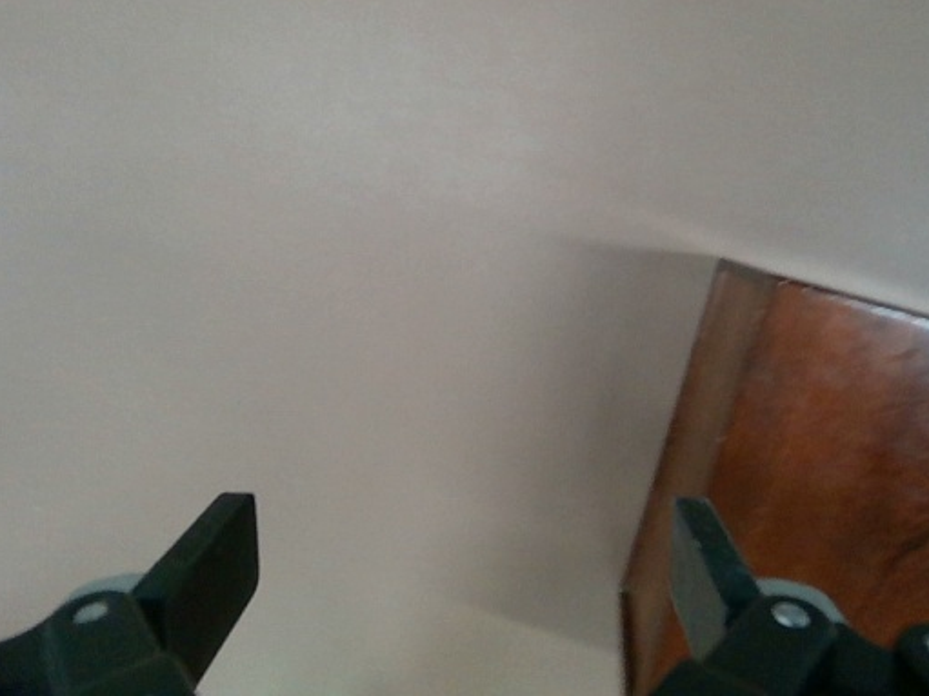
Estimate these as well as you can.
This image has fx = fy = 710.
Straight-line range from the fingertips to the box at (904,498): 0.397 m.
